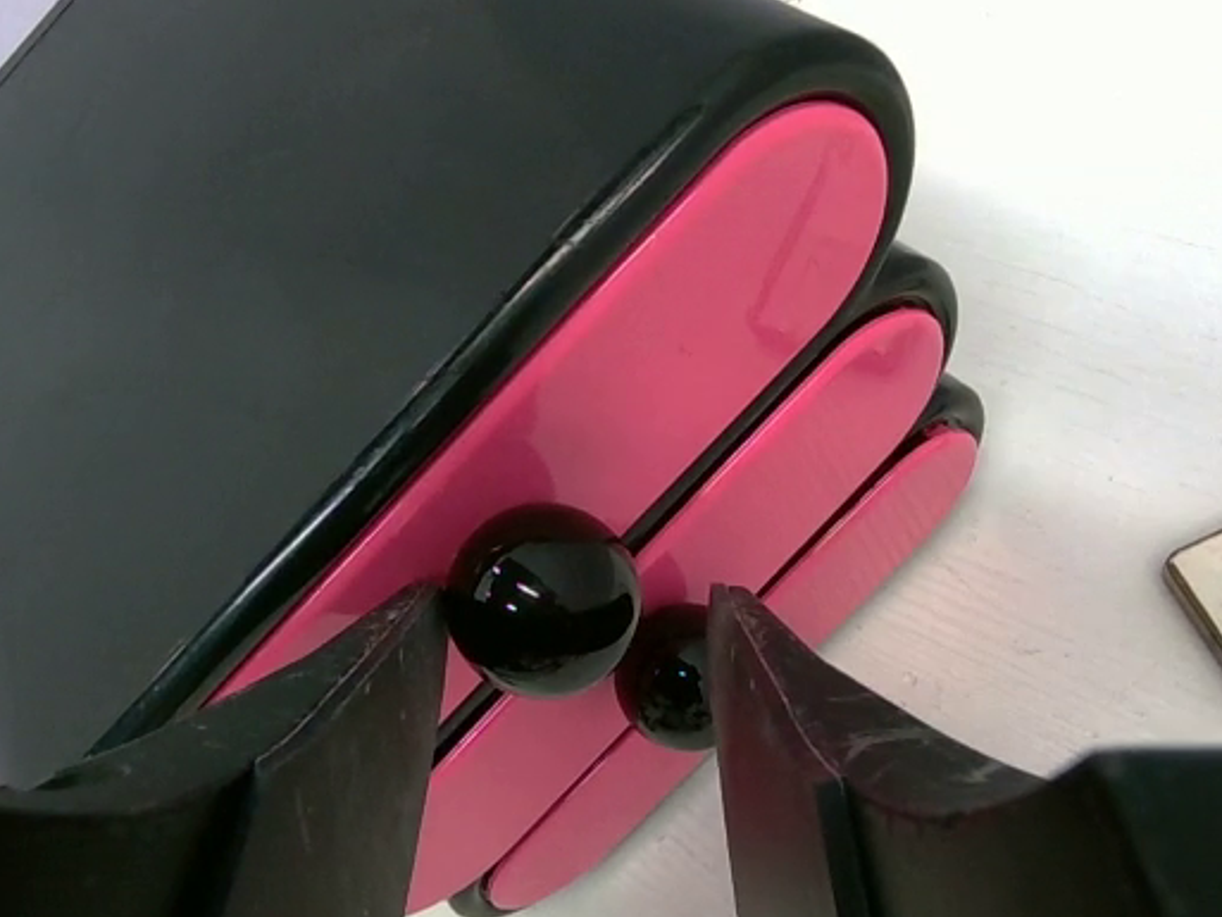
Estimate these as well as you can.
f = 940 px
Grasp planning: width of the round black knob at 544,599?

Roughly 3.0 cm.

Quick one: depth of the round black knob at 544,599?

Close to 14.1 cm.

